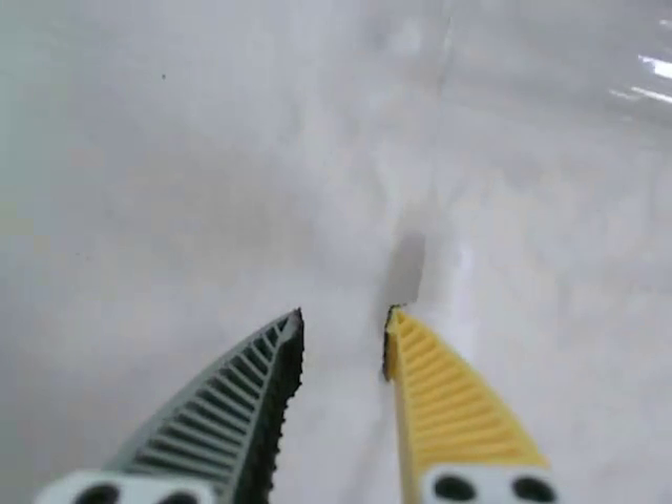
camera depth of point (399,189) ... 16 cm.
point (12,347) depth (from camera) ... 17 cm.
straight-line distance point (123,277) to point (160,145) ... 5 cm.
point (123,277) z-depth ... 17 cm.
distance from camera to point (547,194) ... 16 cm.
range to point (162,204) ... 16 cm.
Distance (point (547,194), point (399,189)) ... 5 cm.
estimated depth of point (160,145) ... 16 cm.
